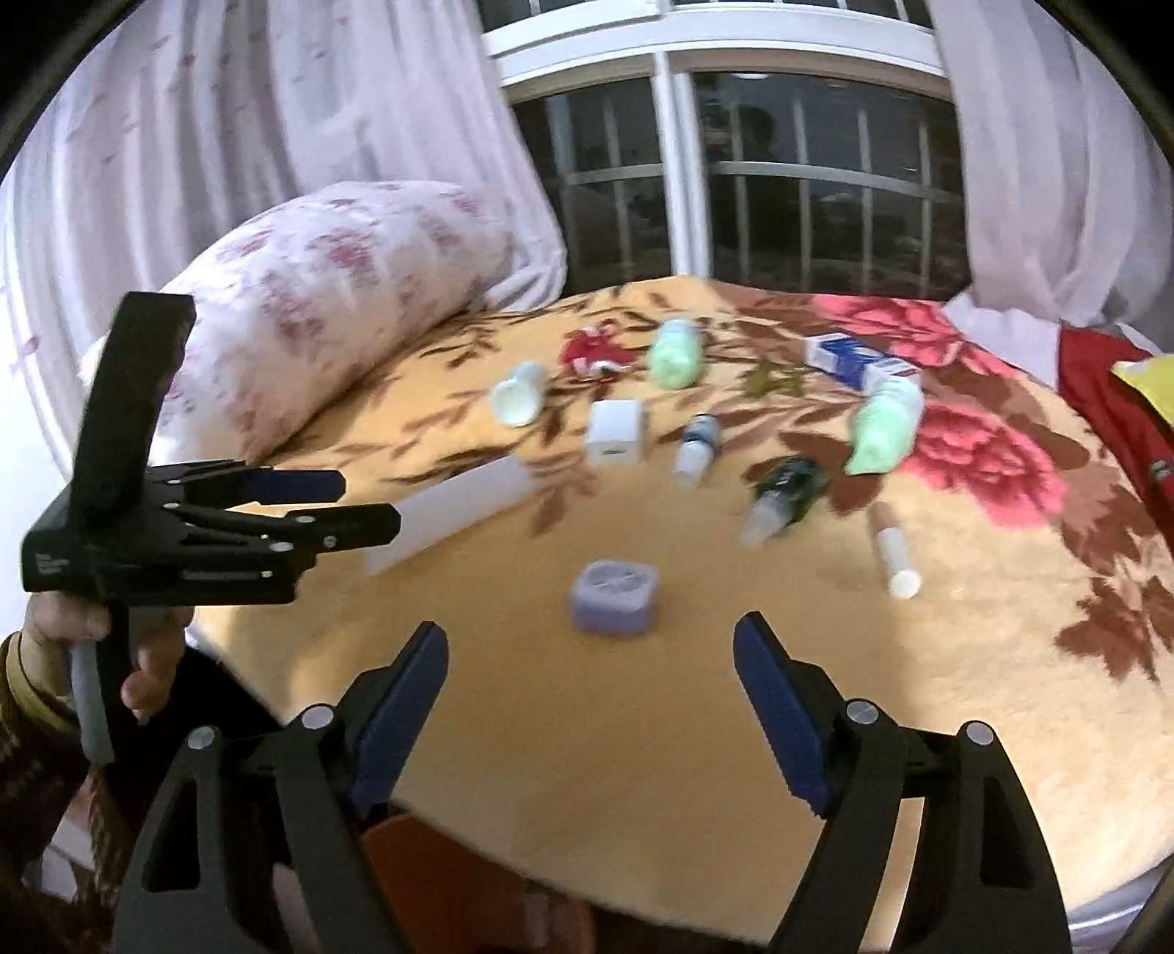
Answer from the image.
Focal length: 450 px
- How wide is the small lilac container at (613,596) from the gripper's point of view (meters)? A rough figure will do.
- That'd be about 0.03 m.
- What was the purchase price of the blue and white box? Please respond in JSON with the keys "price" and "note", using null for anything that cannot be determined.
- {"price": null, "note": "The purchase price cannot be determined from the photo."}
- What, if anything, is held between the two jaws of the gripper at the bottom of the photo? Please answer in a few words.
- Nothing; the jaws are empty.
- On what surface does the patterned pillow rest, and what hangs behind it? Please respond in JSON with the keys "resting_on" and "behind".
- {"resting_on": "a yellowish floral blanket or cloth", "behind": "a pale curtain"}
